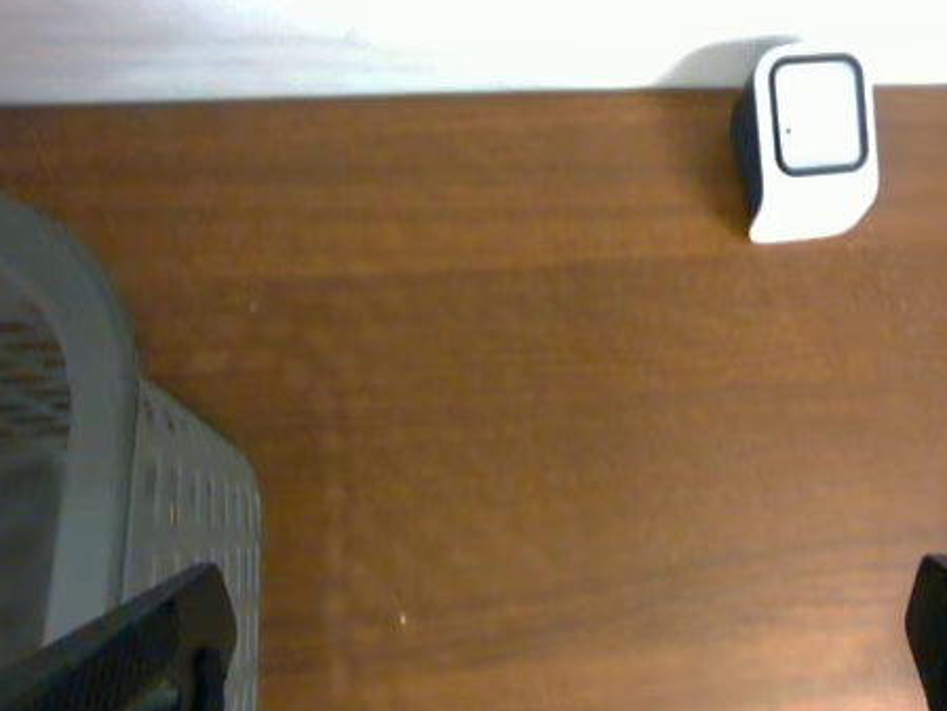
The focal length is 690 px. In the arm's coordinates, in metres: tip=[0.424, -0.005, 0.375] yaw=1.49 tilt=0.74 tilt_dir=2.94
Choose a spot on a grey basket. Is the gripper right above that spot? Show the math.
Grey basket: pixel (74, 488)
Going straight down, the gripper lands at: (512, 559)
Error right in the picture ≈ -0.127 m
Error up in the picture ≈ 0.022 m
Picture right, in the arm's axes = (cos(yaw), sin(yaw)) = (cos(1.49), sin(1.49)) = (0.081, 0.997)
Picture up, in the arm's axes = (-sin(yaw), cos(yaw)) = (-0.997, 0.081)
Move = error right × picture right + error up × picture up = -0.127 × (0.081, 0.997) + 0.022 × (-0.997, 0.081) = (-0.032, -0.125) m
Target = tip + move = (0.424, -0.005) + (-0.032, -0.125) = (0.392, -0.130) m
Distance to move = √((-0.032)² + (-0.125)²) = 0.129 m
Lined up (within 0.02 m)? 0.129 ≥ 0.02, so no
